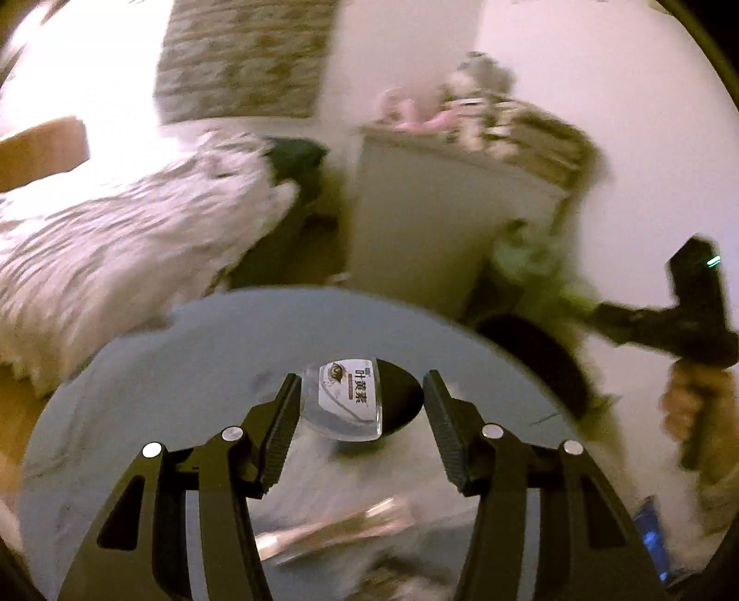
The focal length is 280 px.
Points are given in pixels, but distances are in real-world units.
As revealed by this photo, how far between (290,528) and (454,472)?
0.143 m

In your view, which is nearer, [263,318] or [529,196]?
[263,318]

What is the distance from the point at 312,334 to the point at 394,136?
484 millimetres

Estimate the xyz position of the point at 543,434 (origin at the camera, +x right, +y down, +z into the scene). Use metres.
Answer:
(0.188, 0.131, 0.232)

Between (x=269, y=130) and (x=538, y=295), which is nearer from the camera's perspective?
(x=538, y=295)

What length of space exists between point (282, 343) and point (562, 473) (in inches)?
10.31

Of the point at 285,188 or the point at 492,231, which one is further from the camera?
the point at 285,188

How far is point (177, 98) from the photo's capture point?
1.203 metres

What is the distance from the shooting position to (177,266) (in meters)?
0.454

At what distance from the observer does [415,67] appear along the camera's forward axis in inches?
48.12

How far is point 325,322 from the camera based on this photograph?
1.028 ft

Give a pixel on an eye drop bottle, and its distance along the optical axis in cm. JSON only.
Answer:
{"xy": [344, 400], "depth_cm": 11.2}

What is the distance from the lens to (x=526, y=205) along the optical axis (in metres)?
0.637

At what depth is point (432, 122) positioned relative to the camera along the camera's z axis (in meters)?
0.794

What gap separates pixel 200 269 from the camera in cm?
52.0

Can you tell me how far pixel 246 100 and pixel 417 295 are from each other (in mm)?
1629

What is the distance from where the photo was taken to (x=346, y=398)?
112 mm

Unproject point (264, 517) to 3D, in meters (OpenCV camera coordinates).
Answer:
(-0.067, 0.141, 0.146)
